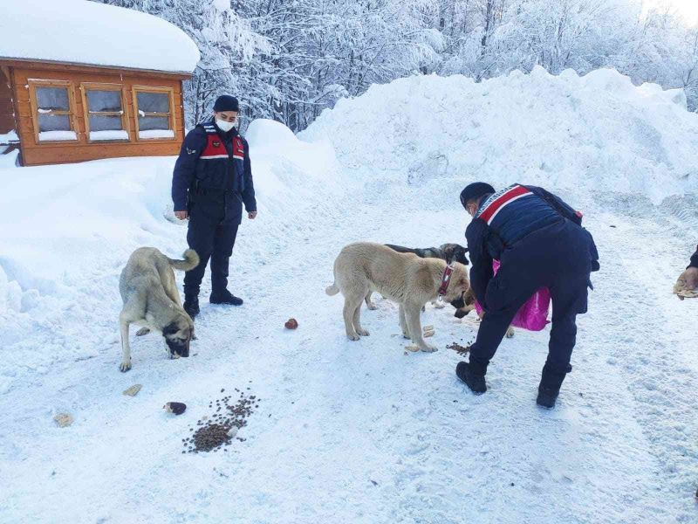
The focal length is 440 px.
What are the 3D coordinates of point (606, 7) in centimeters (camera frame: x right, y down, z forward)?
(1705, -1682, 2881)

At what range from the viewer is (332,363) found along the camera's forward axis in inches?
177

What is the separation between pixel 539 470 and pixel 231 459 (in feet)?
7.32

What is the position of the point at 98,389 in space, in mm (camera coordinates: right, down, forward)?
(-2311, 1178, 4016)

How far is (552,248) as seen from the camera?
331cm

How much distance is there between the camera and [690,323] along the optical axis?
5.15m

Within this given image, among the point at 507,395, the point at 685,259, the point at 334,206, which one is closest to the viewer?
the point at 507,395

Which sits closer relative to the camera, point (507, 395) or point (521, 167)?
point (507, 395)

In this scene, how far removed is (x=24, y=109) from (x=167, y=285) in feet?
31.8

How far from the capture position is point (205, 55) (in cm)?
1809

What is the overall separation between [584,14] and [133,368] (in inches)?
1284

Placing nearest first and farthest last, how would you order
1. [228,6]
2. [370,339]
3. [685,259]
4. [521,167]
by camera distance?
[370,339], [685,259], [521,167], [228,6]

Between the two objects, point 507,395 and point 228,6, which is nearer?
point 507,395

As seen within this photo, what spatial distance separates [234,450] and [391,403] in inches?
53.7

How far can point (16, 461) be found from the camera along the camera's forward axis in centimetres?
318

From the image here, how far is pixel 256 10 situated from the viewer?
21.9m

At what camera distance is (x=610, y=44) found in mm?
30062

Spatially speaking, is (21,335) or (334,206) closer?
(21,335)

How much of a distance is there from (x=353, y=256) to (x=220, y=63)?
16.5 metres

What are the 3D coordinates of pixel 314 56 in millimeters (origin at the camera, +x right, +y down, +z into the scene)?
(-1907, -11368, 24109)

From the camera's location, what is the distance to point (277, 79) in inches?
917

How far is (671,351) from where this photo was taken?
457cm

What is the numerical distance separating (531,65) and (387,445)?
102 ft
